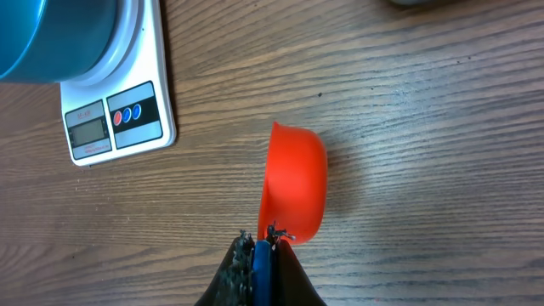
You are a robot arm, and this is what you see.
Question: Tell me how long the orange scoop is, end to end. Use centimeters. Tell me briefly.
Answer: My estimate is 5.1 cm.

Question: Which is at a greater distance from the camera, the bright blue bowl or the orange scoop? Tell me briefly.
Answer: The bright blue bowl sits farther back.

